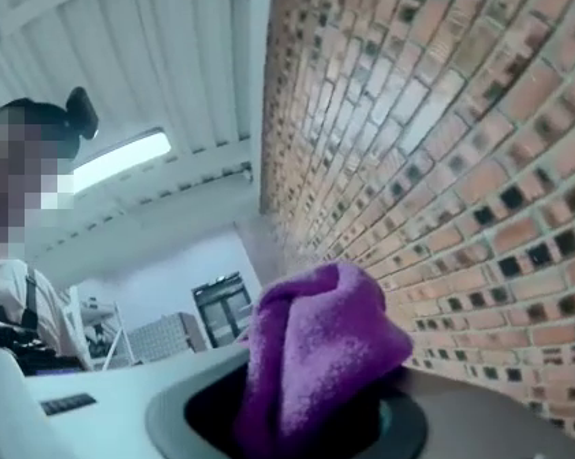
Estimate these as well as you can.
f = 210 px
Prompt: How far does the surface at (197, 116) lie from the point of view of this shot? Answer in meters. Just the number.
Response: 1.52

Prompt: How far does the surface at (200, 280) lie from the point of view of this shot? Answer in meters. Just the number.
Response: 5.56

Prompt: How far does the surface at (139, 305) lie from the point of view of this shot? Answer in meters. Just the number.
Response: 4.55

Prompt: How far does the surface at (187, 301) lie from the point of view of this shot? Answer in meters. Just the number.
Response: 5.03

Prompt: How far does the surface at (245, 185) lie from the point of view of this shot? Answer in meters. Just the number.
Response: 2.25

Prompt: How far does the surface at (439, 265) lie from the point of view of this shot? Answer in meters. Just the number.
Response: 0.49

